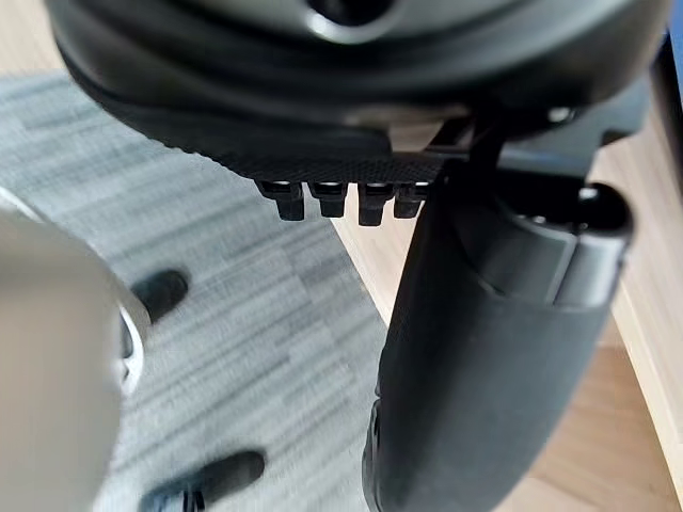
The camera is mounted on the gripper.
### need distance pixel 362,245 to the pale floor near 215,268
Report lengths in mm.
Around 277 millimetres, point to point.

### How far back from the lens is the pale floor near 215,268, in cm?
Roughly 57.3 centimetres.

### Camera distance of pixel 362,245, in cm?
Approximately 63.8 centimetres.

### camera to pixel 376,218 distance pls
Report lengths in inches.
About 6.4 inches.

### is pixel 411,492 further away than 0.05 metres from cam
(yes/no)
yes

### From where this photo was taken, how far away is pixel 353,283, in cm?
68.1 centimetres or so.

